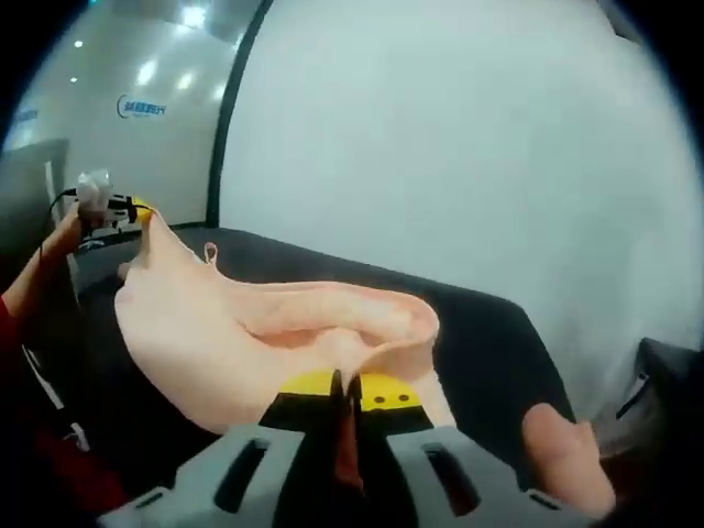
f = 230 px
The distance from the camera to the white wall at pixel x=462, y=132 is 48.3 cm.
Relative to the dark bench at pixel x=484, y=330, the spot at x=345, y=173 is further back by 30.4 cm.
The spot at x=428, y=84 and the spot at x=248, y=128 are 74.2 cm apart.
